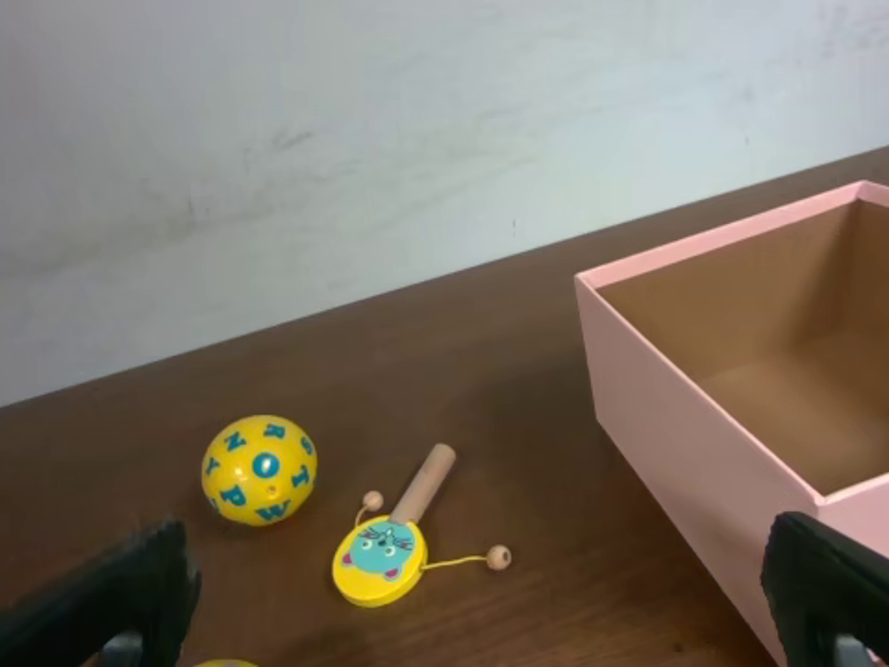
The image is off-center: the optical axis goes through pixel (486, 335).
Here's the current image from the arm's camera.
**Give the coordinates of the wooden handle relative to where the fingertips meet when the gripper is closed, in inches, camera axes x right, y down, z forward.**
(-1.4, 2.1, 9.8)

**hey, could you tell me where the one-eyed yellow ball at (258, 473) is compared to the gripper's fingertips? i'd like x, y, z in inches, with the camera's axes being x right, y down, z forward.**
(-4.8, 1.6, 9.1)

